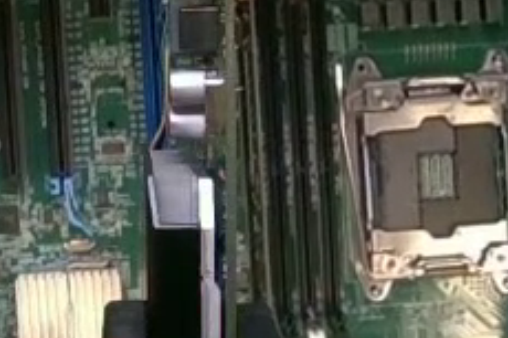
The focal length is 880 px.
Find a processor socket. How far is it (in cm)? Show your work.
Location: (427, 140)
Opposite edges: (425, 79), (443, 275)
Span in pixels = sqrt((443 - 425)^2 + (275 - 79)^2) = 197 px
Real span ≈ 8.2 cm
Depth = focal length * real span / span in pixels = 880 * 8.2 / 197 = 36.6 cm
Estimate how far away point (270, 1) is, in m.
0.36
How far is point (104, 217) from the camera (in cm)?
36.7
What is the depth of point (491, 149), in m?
0.36
